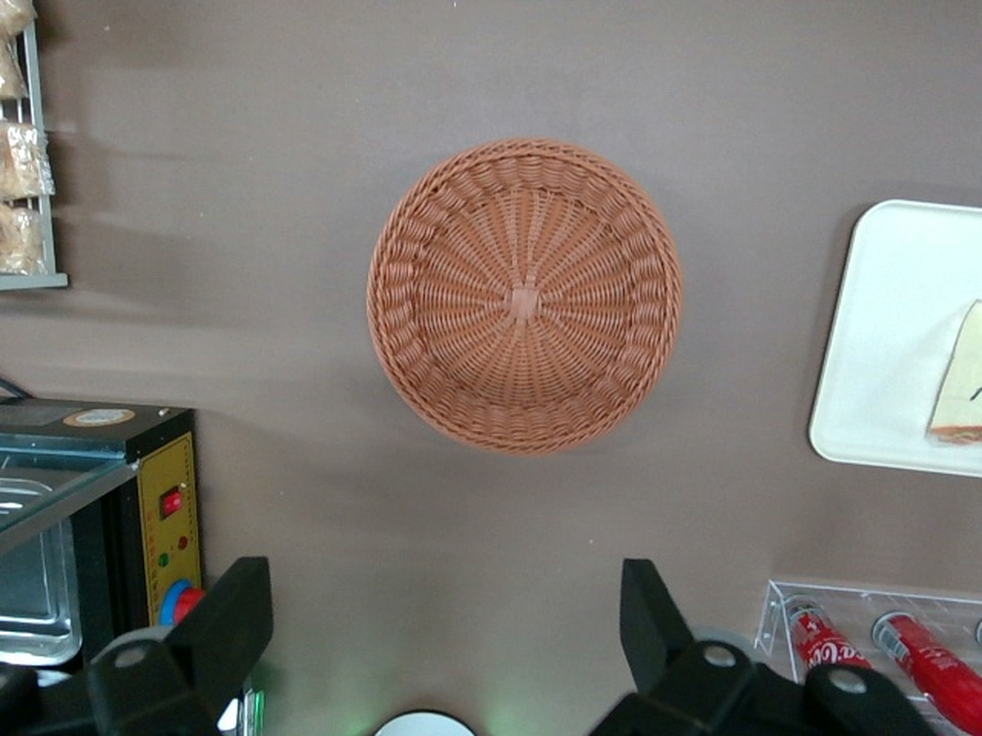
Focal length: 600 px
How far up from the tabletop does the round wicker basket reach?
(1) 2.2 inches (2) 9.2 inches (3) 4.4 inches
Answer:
(1) 2.2 inches
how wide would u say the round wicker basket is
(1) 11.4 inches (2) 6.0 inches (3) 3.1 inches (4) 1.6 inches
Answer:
(1) 11.4 inches
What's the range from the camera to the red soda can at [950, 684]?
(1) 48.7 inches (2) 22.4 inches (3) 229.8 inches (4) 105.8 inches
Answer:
(2) 22.4 inches
